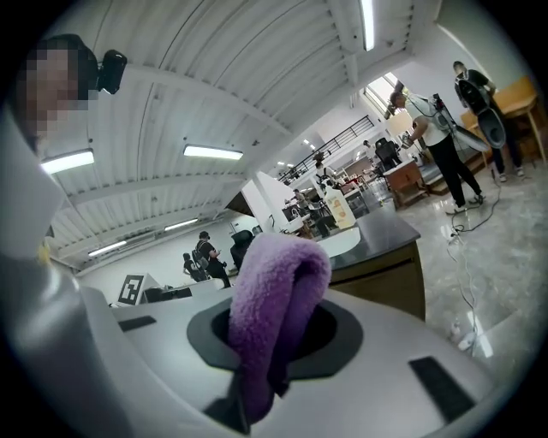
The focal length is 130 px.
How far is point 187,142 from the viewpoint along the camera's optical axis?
177.6cm

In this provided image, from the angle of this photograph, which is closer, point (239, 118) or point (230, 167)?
point (239, 118)

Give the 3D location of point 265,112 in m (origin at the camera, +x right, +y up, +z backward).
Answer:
(-0.222, 2.066, -2.071)

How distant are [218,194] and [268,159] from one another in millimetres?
2256

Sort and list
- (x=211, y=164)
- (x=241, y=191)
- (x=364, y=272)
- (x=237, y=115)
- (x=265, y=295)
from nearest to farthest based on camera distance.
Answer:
(x=265, y=295) < (x=364, y=272) < (x=237, y=115) < (x=211, y=164) < (x=241, y=191)

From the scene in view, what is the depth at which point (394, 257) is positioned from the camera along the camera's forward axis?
300mm

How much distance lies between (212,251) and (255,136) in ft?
8.81

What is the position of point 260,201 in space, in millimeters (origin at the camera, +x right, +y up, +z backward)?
(-576, 656, -4666)

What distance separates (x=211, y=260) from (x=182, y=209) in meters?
2.54

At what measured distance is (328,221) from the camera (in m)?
2.37

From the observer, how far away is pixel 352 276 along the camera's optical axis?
1.265 feet

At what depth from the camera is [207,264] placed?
2317 mm

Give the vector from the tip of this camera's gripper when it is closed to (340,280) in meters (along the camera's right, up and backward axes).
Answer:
(0.235, -0.165, -0.305)

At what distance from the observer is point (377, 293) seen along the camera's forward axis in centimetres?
35.0

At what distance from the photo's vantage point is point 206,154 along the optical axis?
1913mm

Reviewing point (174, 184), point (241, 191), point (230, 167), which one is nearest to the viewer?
point (174, 184)

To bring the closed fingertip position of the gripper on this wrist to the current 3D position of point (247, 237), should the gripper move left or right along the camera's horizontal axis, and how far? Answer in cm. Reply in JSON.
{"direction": "left", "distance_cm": 41.1}

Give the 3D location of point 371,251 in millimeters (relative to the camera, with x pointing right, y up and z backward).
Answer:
(304, -105, -355)

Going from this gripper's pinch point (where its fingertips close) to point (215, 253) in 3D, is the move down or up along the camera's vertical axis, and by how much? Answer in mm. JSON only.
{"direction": "down", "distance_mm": 650}

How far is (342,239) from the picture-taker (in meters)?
0.62

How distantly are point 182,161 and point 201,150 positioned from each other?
70.8 cm

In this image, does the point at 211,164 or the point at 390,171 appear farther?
the point at 211,164

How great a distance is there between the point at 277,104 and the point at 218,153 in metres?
1.48

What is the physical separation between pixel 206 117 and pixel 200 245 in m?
2.39

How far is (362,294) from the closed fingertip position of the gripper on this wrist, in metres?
0.47

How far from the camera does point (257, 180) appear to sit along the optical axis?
377.6 centimetres
